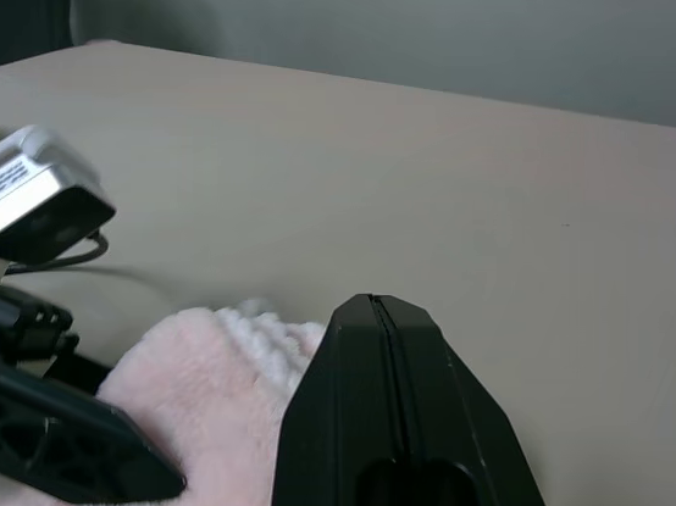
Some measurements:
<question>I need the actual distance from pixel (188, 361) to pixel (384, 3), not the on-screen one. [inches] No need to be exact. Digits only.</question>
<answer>31</answer>
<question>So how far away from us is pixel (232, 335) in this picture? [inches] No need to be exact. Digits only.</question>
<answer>6</answer>
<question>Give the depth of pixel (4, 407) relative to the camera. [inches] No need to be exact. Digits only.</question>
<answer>5</answer>
